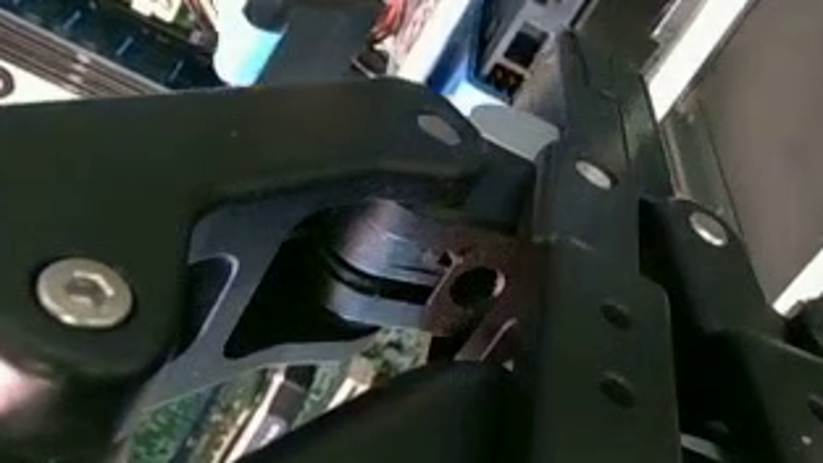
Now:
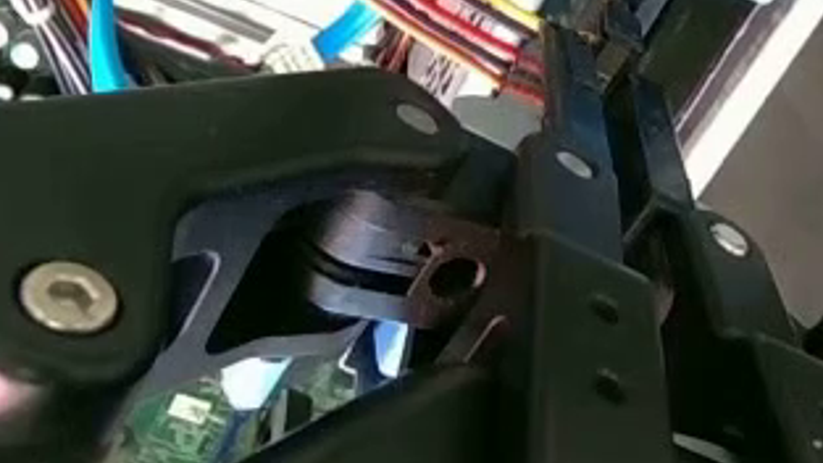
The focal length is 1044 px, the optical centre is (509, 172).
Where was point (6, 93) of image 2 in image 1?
out of view
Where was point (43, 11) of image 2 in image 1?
out of view
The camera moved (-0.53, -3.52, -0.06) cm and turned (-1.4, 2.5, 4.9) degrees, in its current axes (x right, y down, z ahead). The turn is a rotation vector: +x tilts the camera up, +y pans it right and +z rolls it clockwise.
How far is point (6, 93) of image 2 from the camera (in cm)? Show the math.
Same point in image 1: out of view, so can't triangulate
Depth ≈ 29.7 cm
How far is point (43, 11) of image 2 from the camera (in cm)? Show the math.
Same point in image 1: out of view, so can't triangulate
Depth ≈ 23.6 cm
